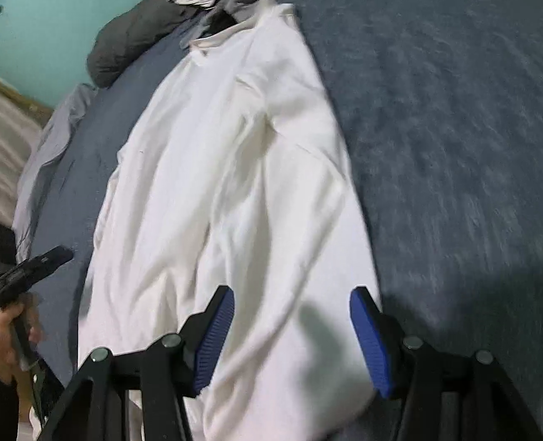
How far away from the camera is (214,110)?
0.955ft

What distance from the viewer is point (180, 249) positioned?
0.771ft

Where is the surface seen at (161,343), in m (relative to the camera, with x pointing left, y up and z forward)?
(0.039, -0.042, 0.076)

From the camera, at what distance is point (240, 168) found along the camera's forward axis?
22.8 cm

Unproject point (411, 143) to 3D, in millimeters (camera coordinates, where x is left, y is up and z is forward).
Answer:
(-101, 57, 163)

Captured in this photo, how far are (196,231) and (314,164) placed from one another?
12.1cm

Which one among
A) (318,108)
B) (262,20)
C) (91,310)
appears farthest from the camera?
(262,20)

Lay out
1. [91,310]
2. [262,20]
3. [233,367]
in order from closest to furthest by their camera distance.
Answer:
[233,367], [91,310], [262,20]

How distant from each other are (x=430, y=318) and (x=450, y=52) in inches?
9.53

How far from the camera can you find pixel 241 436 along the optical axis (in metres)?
0.136

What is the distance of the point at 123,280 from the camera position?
271 mm

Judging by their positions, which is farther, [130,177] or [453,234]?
[130,177]

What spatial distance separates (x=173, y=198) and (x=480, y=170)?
0.279 meters

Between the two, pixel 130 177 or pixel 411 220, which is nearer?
pixel 411 220

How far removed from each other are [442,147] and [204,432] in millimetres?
282

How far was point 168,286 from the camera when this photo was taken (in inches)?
8.96

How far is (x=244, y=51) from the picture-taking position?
328 mm

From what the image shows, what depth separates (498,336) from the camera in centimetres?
8.8

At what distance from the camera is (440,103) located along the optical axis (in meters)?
0.157

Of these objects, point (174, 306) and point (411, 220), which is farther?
point (174, 306)

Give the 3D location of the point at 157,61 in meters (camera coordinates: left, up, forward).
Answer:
(0.348, 0.470, 0.606)

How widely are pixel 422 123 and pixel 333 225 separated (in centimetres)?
10.6
